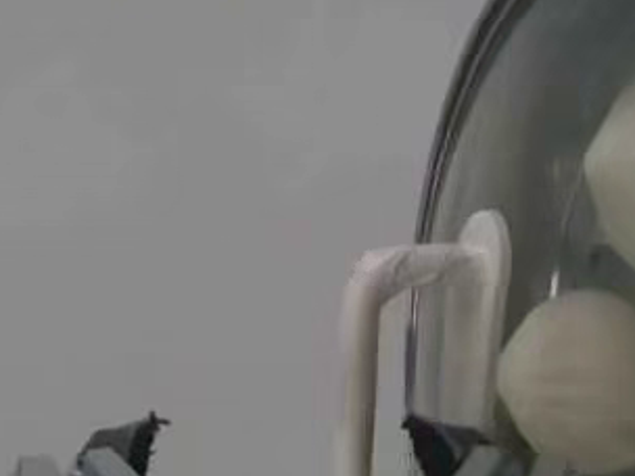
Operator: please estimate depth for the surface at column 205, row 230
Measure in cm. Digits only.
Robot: 50.9
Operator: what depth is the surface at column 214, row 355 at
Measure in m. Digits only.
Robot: 0.507
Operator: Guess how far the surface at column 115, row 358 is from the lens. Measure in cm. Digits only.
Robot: 49.4
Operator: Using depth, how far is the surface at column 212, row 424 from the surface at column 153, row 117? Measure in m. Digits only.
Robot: 0.233
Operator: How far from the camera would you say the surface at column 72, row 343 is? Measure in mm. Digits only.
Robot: 488
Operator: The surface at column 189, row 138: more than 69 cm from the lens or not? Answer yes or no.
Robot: No
